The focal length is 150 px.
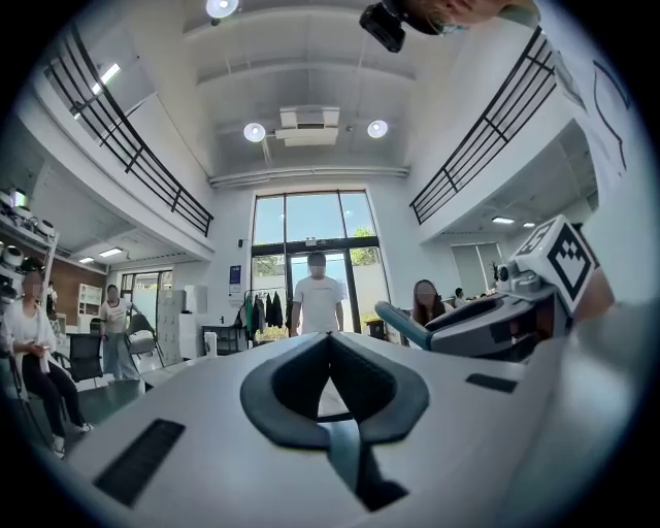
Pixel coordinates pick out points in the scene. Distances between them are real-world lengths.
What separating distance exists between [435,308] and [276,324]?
9.632 ft

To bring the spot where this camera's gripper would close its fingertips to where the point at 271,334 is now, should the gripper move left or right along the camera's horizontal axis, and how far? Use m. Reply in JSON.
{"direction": "left", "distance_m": 1.438}

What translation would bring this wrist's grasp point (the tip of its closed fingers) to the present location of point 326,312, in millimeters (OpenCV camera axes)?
(-29, 485, 1427)

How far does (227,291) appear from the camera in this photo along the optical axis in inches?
130.61

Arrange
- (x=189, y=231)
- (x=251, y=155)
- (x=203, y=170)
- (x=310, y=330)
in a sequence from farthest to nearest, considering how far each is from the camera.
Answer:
1. (x=251, y=155)
2. (x=203, y=170)
3. (x=189, y=231)
4. (x=310, y=330)

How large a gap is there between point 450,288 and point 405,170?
3.83m

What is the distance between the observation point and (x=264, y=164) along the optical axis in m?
4.25

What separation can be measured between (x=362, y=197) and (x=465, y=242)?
3.85 m

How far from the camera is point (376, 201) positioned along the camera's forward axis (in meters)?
4.34

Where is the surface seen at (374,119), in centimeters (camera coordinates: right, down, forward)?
(135.5, -413.8, 349.8)

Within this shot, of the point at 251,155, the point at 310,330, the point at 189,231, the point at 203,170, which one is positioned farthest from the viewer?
the point at 251,155

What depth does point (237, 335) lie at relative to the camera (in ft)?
10.03

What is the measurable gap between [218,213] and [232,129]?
97.36 inches

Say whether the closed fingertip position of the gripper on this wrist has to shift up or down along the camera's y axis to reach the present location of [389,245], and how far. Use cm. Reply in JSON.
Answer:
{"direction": "up", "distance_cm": 44.2}

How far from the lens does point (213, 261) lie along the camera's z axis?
347.4cm

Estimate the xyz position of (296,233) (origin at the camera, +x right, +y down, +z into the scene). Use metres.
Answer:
(-0.883, -0.745, 4.196)

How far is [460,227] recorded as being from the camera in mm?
3853

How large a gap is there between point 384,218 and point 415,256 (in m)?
1.38

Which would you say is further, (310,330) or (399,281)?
(399,281)

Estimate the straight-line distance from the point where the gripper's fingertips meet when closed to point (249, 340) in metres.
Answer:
3.94

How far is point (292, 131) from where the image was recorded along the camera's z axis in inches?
123.88

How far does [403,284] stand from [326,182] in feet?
11.97

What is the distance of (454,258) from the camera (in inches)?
158.75

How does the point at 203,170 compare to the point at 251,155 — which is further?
the point at 251,155

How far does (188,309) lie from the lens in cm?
279.4

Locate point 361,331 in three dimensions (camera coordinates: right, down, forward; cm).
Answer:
(80.3, 173.6, 353.9)
